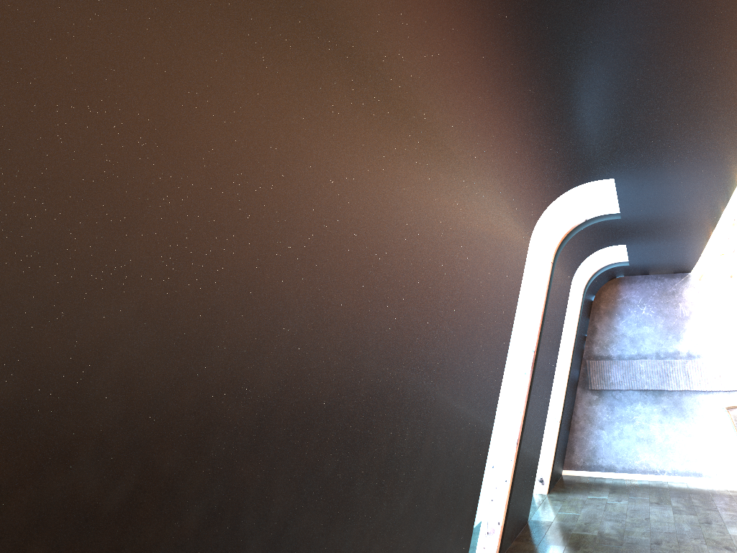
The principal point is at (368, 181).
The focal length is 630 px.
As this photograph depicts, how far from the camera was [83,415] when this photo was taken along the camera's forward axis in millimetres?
1192

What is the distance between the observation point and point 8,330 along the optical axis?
3.37 ft

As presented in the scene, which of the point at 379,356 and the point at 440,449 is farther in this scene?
the point at 440,449

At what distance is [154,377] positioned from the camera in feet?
4.42

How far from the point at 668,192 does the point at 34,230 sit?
5.04 meters

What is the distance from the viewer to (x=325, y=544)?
7.41 ft

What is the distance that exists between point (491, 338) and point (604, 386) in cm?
698

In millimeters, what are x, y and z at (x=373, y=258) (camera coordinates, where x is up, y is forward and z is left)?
(-276, 2280, -20)

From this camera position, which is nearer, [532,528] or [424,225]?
[424,225]

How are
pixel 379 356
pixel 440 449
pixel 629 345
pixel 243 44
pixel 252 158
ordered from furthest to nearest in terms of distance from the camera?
1. pixel 629 345
2. pixel 440 449
3. pixel 379 356
4. pixel 252 158
5. pixel 243 44

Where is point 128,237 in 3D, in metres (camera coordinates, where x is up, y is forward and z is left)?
(-0.11, 1.23, 0.47)

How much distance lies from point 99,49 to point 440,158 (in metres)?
1.83

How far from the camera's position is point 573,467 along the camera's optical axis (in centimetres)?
995

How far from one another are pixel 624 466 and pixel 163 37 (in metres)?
10.6

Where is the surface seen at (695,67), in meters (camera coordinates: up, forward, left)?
(0.54, 2.96, -1.53)

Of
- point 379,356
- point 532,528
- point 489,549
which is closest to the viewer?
point 379,356

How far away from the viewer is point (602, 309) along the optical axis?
10374mm

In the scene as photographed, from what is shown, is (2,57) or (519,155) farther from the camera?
(519,155)

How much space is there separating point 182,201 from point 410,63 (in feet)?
3.84

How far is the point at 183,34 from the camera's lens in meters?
1.28

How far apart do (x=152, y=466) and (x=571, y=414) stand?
32.3 ft

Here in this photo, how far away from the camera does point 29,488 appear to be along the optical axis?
1.11m

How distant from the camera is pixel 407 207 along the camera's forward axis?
2493mm
